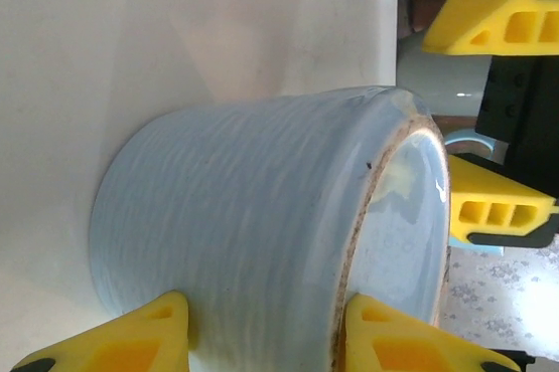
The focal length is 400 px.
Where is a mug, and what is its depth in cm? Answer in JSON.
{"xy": [276, 208], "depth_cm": 8.1}
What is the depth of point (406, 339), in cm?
7.0
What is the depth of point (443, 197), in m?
0.13
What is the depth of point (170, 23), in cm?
14.4
